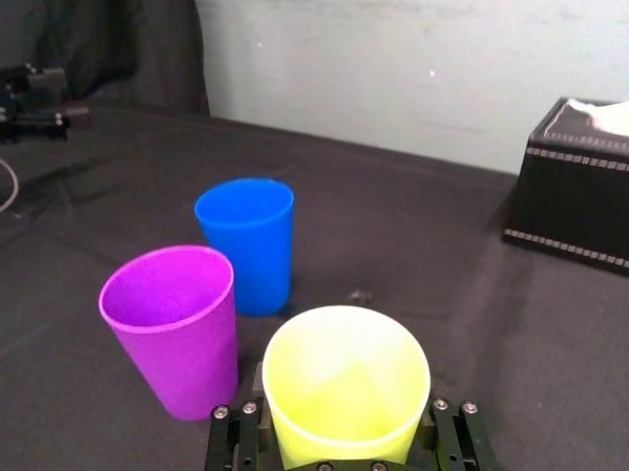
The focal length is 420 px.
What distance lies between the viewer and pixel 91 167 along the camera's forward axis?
1.787 feet

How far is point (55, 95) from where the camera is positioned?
2.641 feet

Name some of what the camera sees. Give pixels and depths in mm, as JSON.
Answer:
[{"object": "black tissue box", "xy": [589, 186], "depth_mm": 298}, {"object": "blue cup", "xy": [246, 241], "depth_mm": 248}, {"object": "purple cup", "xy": [175, 325], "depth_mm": 176}, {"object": "yellow-green cup", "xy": [346, 383], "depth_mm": 178}]

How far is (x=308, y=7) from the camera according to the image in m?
0.81

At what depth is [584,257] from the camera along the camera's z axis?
1.063ft

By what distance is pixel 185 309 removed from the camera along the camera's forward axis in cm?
24.5

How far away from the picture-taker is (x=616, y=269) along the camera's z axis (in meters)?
0.31

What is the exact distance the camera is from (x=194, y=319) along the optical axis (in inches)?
7.04

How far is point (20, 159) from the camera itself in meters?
0.58

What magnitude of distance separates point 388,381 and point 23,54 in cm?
88.5

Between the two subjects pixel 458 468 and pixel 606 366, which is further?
pixel 606 366

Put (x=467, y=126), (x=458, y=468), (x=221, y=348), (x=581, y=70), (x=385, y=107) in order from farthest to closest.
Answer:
(x=385, y=107) > (x=467, y=126) > (x=581, y=70) > (x=221, y=348) > (x=458, y=468)

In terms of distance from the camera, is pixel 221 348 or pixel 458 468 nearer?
pixel 458 468

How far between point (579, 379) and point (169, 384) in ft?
0.76

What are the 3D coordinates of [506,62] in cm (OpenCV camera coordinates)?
(30.4, -27.4, 65.4)

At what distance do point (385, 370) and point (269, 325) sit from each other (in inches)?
5.23

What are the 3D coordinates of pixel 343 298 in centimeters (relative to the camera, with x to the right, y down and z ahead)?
(2.2, 4.7, 30.9)

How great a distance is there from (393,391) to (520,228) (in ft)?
0.77
